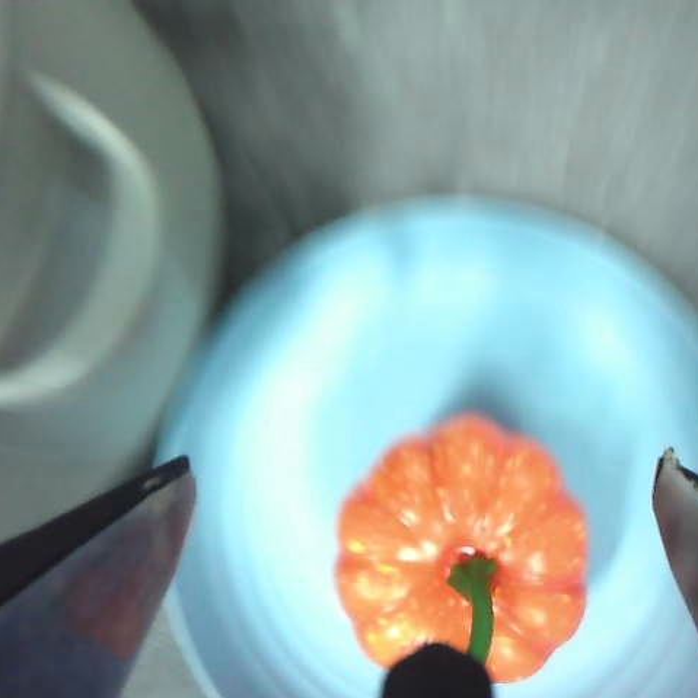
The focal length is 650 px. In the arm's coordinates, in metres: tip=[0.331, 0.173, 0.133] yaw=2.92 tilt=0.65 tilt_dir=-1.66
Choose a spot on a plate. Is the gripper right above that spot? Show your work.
Plate: pixel (430, 335)
Going straight down, the gripper lands at: (445, 493)
Offset right in the picture ~ -0.009 m
Offset up in the picture ~ 0.064 m
Picture right, in the arm's axes = (cos(yaw), sin(yaw)) = (cos(2.92), sin(2.92)) = (-0.976, 0.220)
Picture up, in the arm's axes = (-sin(yaw), cos(yaw)) = (-0.220, -0.976)
Move = offset right * picture right + offset up * picture up = -0.009 * (-0.976, 0.220) + 0.064 * (-0.220, -0.976) = (-0.005, -0.064) m
Target = tip + move = (0.331, 0.173) + (-0.005, -0.064) = (0.326, 0.109) m
Length of the move = sqrt((-0.005)**2 + (-0.064)**2) = 0.064 m
Lined up (within 0.02 m)? 0.064 >= 0.02, so no
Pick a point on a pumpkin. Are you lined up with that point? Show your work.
Pumpkin: pixel (462, 547)
Going straight down, the gripper lands at: (445, 493)
Offset right in the picture ~ 0.005 m
Offset up in the picture ~ -0.015 m
Picture right, in the arm's axes = (cos(yaw), sin(yaw)) = (cos(2.92), sin(2.92)) = (-0.976, 0.220)
Picture up, in the arm's axes = (-sin(yaw), cos(yaw)) = (-0.220, -0.976)
Move = offset right * picture right + offset up * picture up = 0.005 * (-0.976, 0.220) + (-0.015) * (-0.220, -0.976) = (-0.002, 0.016) m
Target = tip + move = (0.331, 0.173) + (-0.002, 0.016) = (0.329, 0.189) m
Length of the move = sqrt((-0.002)**2 + 0.016**2) = 0.016 m
Lined up (within 0.02 m)? 0.016 < 0.02, so yes
